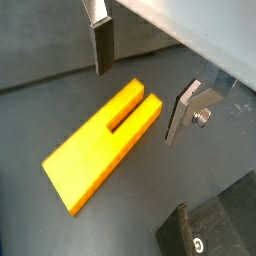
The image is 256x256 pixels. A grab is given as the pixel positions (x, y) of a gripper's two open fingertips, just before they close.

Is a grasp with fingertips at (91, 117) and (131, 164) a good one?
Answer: Yes

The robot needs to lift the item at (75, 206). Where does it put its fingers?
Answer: [[85, 118], [125, 179]]

